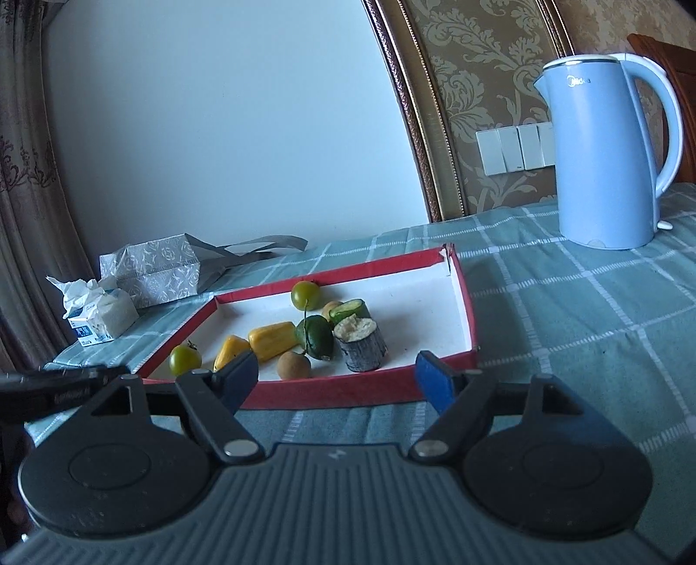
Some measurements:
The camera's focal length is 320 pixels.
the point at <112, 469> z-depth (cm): 4.2
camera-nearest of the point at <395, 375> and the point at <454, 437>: point at <454, 437>
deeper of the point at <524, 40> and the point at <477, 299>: point at <524, 40>
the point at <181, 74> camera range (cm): 69.0
